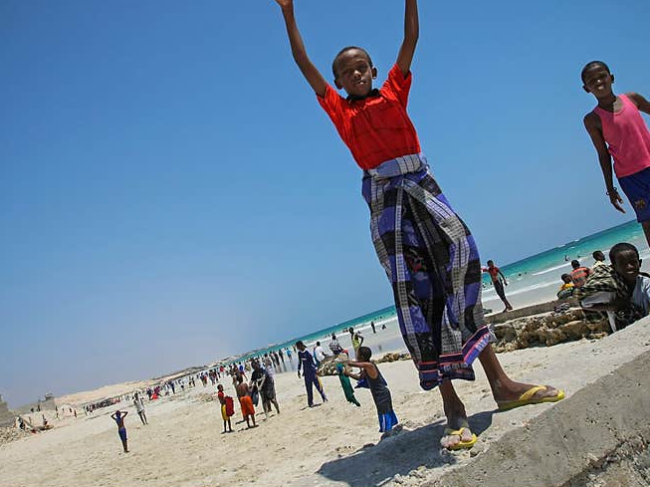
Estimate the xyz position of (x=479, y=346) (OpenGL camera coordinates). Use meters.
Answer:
(0.73, -0.49, -2.40)

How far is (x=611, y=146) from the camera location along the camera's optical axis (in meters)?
3.96

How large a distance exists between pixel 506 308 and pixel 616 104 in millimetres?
15086

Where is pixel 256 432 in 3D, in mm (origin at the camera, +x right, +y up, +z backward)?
(-1642, -4476, -11828)

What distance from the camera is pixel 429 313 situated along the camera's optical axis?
2537 mm

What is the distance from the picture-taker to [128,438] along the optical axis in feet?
65.2

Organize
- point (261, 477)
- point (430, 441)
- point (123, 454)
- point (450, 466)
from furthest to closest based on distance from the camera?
point (123, 454), point (261, 477), point (430, 441), point (450, 466)

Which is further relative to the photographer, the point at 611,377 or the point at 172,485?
the point at 172,485

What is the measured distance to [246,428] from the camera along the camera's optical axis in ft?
42.9

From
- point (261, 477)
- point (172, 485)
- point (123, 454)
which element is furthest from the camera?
point (123, 454)

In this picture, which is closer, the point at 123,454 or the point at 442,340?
the point at 442,340

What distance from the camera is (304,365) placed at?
12603 mm

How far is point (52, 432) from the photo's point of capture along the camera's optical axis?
3366 cm

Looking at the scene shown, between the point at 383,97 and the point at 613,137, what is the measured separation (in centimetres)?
234

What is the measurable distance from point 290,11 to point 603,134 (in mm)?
2782

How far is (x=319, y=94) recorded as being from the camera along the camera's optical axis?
2.67m

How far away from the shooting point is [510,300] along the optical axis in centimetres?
3336

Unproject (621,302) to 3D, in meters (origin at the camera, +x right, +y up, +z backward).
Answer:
(2.38, -0.47, -4.08)

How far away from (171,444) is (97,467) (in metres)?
2.05

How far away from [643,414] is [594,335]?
636 cm

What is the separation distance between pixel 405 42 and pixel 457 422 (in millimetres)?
1932

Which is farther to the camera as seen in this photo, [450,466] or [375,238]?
[375,238]

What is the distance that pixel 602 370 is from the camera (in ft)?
7.97
